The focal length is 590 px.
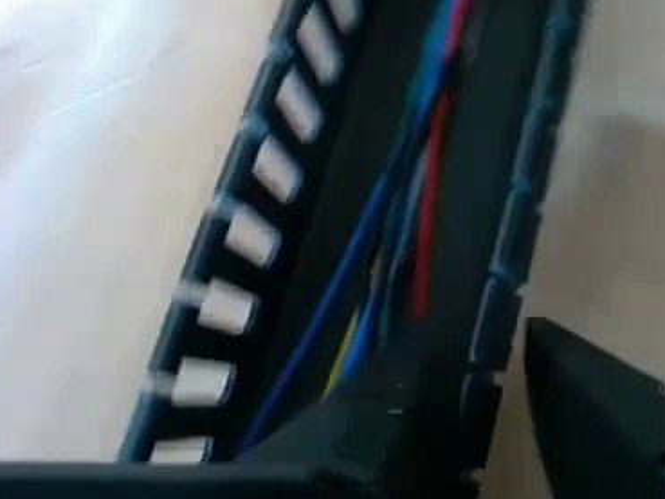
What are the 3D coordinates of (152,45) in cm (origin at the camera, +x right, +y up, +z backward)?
(-4.7, 5.4, -16.4)

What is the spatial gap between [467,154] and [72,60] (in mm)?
113

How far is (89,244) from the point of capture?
0.153 m

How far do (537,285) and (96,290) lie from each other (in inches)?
4.10

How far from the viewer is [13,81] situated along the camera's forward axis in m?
0.170

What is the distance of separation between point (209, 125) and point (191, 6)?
0.120ft

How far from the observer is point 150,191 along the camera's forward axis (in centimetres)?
15.3

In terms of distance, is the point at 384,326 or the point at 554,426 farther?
the point at 384,326

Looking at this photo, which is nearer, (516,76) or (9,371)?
(516,76)

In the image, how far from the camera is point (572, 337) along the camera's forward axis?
3.52 inches

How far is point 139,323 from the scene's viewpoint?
5.69 inches

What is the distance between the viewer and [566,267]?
0.126 meters

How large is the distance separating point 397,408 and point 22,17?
164mm

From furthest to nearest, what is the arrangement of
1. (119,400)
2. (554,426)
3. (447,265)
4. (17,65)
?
(17,65) > (119,400) > (447,265) > (554,426)

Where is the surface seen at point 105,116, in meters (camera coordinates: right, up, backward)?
(-0.058, 0.035, -0.161)

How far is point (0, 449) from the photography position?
14.4 centimetres

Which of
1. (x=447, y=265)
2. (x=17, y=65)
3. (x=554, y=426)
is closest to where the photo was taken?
(x=554, y=426)

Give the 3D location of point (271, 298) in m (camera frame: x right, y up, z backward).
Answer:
(-0.012, -0.010, -0.124)

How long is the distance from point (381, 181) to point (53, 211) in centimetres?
8.5

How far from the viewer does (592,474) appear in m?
0.070

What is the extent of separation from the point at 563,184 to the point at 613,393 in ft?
0.238

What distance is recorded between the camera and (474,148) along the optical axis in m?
0.119

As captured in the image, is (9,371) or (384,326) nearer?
(384,326)
